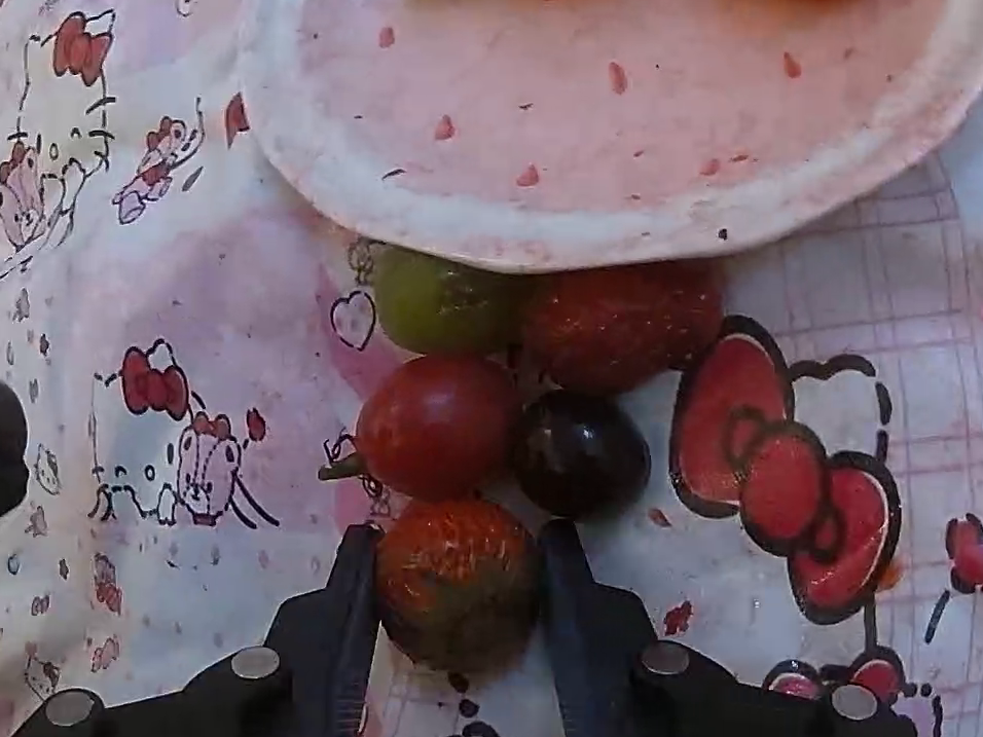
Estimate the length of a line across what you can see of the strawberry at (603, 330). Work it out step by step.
True size ≈ 3.6 cm
Opposite edges: (524, 337), (720, 322)
Size in the image = √((720 - 524)² + (337 - 322)²) = 197 px
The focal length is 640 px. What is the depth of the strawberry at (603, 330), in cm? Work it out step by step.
Distance = focal length × true size / size in the image = 640 × 3.6 / 197 = 11.7 cm
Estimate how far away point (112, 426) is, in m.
0.176
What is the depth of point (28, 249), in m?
0.233
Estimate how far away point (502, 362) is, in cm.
12.4
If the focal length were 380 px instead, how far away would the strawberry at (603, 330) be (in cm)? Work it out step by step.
Distance = focal length × true size / size in the image = 380 × 3.6 / 197 = 6.9 cm
